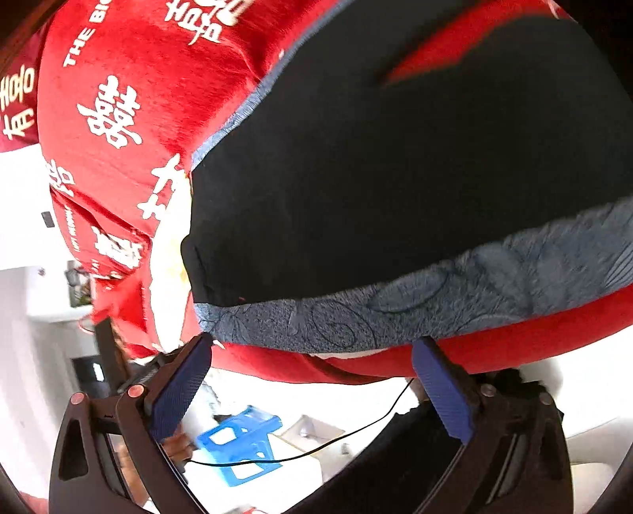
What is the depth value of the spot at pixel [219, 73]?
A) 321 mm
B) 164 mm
A

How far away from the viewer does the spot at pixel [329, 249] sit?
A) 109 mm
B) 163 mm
B

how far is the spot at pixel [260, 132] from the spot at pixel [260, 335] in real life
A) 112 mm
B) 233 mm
B

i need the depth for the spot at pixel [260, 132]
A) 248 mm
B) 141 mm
A

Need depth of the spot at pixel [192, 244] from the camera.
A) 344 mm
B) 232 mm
A

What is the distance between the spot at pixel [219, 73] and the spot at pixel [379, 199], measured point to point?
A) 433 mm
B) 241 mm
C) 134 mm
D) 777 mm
A

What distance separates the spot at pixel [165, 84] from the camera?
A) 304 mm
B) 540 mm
A

